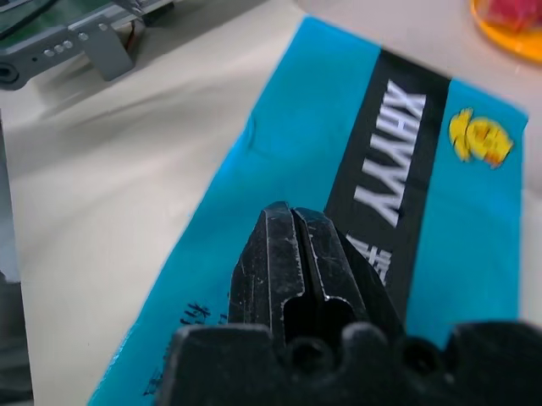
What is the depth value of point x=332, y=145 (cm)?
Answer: 12 cm
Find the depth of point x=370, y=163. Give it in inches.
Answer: 5 in
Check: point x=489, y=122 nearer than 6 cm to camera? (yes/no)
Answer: no
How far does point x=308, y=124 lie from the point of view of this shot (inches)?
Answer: 5 in
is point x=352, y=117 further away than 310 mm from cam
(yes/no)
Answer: no
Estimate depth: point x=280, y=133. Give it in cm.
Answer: 12 cm
